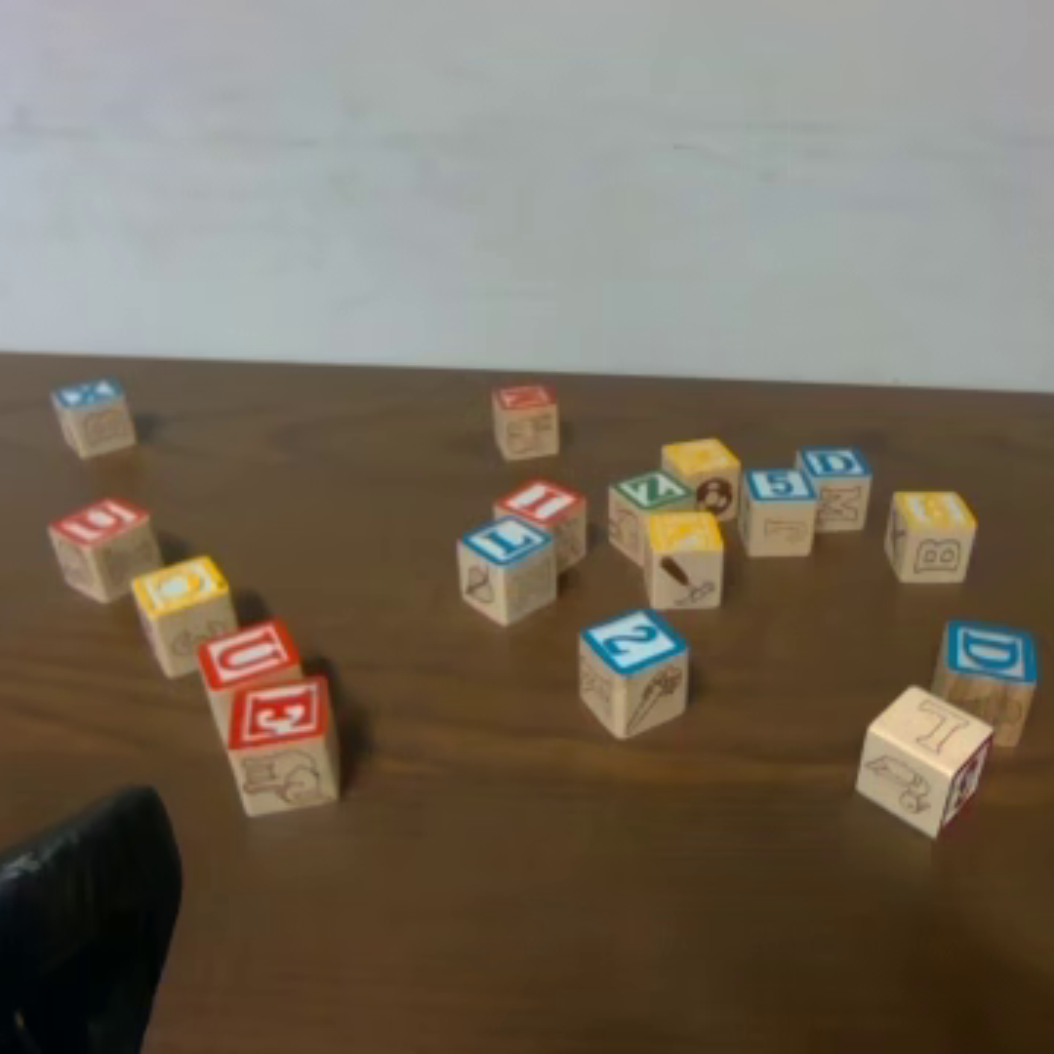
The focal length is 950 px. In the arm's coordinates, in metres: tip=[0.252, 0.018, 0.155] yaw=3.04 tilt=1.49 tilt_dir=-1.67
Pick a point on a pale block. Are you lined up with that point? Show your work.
Pale block: pixel (985, 683)
Spot straight below the gripper: below the picture
Gap right in the picture: about 0.118 m
Gap up in the picture: about 0.195 m
Picture right, in the arm's axes = (cos(yaw), sin(yaw)) = (cos(3.04), sin(3.04)) = (-0.995, 0.101)
Picture up, in the arm's axes = (-sin(yaw), cos(yaw)) = (-0.101, -0.995)
Move = gap right * picture right + gap up * picture up = 0.118 * (-0.995, 0.101) + 0.195 * (-0.101, -0.995) = (-0.137, -0.182) m
Target = tip + move = (0.252, 0.018) + (-0.137, -0.182) = (0.115, -0.164) m
Length of the move = sqrt((-0.137)^2 + (-0.182)^2) = 0.228 m
Lined up (within 0.02 m)? 0.228 >= 0.02, so no
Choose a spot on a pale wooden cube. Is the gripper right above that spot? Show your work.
Pale wooden cube: pixel (926, 742)
Spot straight below the gripper: below the picture
Gap right in the picture: about 0.089 m
Gap up in the picture: about 0.163 m
Picture right, in the arm's axes = (cos(yaw), sin(yaw)) = (cos(3.04), sin(3.04)) = (-0.995, 0.101)
Picture up, in the arm's axes = (-sin(yaw), cos(yaw)) = (-0.101, -0.995)
Move = gap right * picture right + gap up * picture up = 0.089 * (-0.995, 0.101) + 0.163 * (-0.101, -0.995) = (-0.105, -0.153) m
Target = tip + move = (0.252, 0.018) + (-0.105, -0.153) = (0.147, -0.135) m
Length of the move = sqrt((-0.105)^2 + (-0.153)^2) = 0.186 m
Lined up (within 0.02 m)? 0.186 >= 0.02, so no
